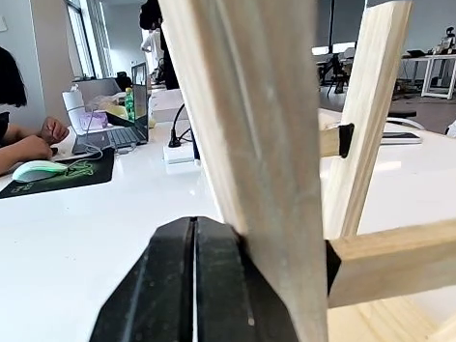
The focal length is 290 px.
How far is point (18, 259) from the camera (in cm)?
37.6
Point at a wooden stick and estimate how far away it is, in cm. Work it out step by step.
Pixel: (423, 257)
Endpoints: (405, 227), (417, 291)
Size in the image = sqrt((417 - 405)^2 + (291 - 227)^2) = 65 px
True size ≈ 2.4 cm
Distance from the camera = focal length * true size / size in the image = 290 * 2.4 / 65 = 10.7 cm
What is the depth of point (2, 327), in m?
0.271
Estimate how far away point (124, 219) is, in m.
0.450
